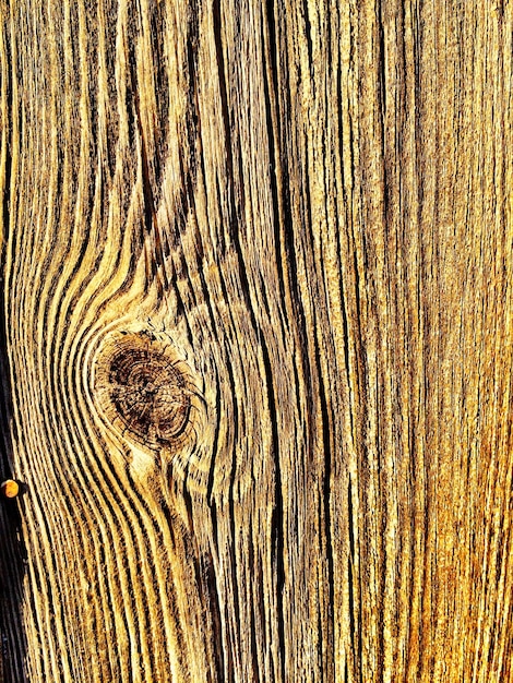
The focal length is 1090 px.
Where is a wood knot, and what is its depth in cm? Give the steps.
Pixel: (145, 390)
Opposite edges: (114, 336), (179, 445)
Size in pixels = √((179 − 114)² + (445 − 336)²) = 127 px
Real size ≈ 4.0 cm
Depth = focal length × real size / size in pixels = 1090 × 4.0 / 127 = 34.3 cm
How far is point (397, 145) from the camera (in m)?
0.338
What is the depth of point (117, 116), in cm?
33.7
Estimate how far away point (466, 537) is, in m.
0.355
